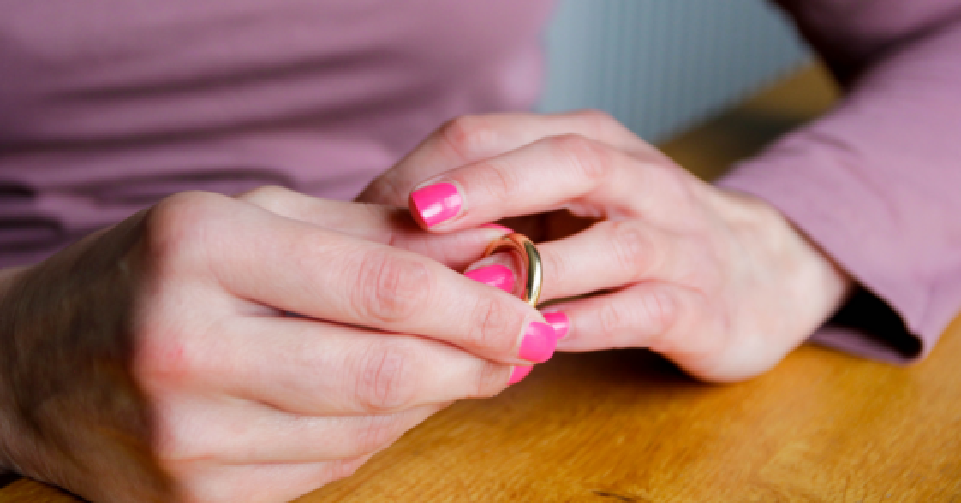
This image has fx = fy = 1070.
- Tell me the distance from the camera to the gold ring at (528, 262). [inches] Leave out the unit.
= 11.5
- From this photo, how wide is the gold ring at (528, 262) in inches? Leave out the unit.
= 0.7
